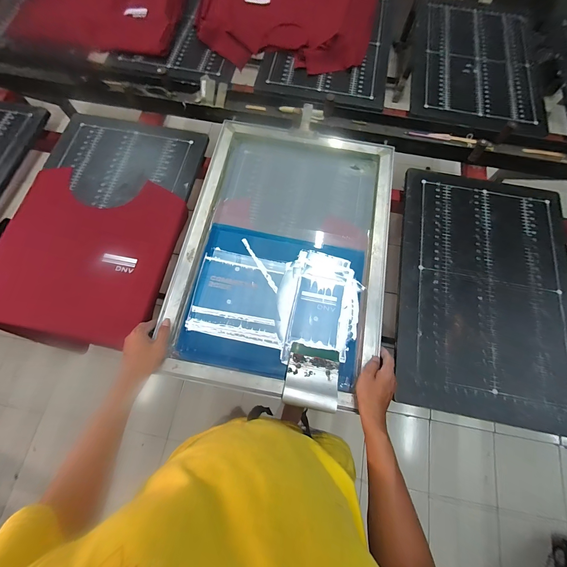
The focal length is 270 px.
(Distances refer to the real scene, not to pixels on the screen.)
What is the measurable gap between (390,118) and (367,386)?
74.9 centimetres

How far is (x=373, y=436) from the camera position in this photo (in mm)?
453

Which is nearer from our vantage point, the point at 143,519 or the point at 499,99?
the point at 143,519

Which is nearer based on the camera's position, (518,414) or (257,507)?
(257,507)

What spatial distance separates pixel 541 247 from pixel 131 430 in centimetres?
158.6

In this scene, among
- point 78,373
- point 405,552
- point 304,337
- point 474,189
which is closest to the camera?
point 405,552

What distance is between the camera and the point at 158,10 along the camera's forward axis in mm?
877

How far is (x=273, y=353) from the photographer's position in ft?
1.898

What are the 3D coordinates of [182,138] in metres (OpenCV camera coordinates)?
(-0.277, -0.397, 0.740)

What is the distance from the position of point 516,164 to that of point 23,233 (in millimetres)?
1279

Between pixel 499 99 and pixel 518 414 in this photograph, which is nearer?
pixel 518 414

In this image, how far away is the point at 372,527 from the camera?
405mm

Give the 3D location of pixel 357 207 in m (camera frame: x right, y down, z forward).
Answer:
(0.184, -0.189, 0.674)

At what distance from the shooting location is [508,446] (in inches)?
46.65

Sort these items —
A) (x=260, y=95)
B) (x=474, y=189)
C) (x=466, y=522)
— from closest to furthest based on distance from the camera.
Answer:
(x=474, y=189) < (x=260, y=95) < (x=466, y=522)

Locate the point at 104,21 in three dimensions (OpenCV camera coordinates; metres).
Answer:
(-0.588, -0.859, 0.883)

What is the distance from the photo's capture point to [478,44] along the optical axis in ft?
2.850

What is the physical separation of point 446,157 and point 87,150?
97.9cm

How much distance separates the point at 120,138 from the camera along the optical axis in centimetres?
73.2

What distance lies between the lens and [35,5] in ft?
2.978

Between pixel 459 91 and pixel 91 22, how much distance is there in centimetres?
119.0

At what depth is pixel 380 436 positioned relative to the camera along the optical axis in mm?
445

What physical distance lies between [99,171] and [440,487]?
1660 millimetres
